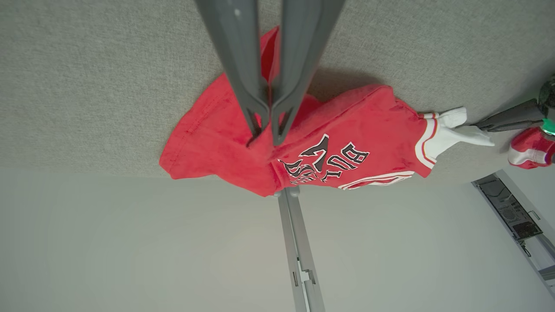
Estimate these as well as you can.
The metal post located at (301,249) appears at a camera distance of 63.5 cm.
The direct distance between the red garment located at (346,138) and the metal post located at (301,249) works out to 46.9 cm.
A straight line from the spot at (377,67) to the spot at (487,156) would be 39.7 cm long.
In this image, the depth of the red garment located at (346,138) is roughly 27.5 cm.
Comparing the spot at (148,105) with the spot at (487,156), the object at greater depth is the spot at (487,156).
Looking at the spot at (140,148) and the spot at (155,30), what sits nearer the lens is the spot at (155,30).
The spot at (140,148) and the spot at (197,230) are 39.3 cm apart.
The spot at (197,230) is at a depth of 58.4 cm.
